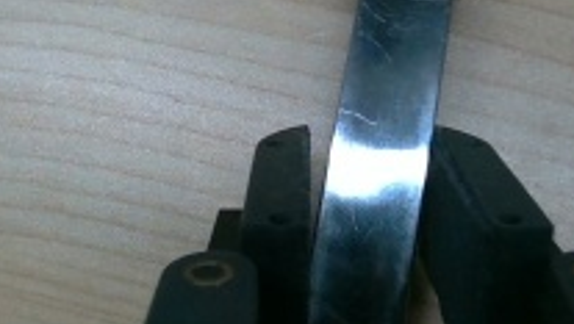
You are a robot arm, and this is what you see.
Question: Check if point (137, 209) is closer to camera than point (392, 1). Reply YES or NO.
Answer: NO

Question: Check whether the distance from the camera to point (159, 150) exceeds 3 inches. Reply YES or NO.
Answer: YES

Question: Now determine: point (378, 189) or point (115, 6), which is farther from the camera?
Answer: Point (115, 6)

